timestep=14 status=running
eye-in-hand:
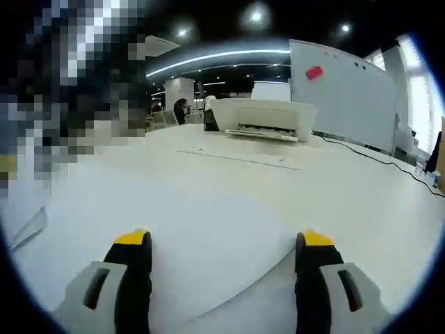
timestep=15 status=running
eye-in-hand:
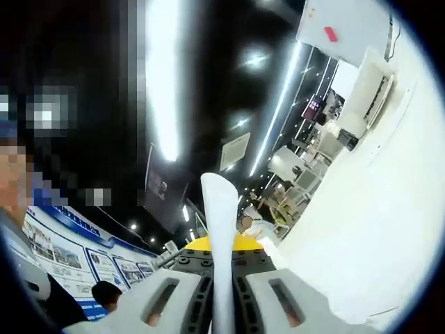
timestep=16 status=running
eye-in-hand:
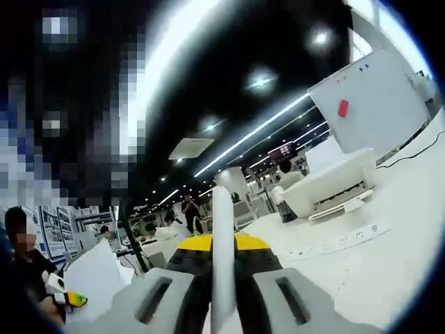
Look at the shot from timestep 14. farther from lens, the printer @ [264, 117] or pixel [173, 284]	the printer @ [264, 117]
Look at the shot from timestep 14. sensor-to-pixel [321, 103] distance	655 mm
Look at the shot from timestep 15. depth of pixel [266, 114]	3453 mm
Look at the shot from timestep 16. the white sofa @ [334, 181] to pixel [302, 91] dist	3669 mm
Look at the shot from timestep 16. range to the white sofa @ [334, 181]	429 mm
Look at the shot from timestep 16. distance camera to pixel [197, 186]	5383 mm
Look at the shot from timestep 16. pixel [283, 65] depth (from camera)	2158 mm
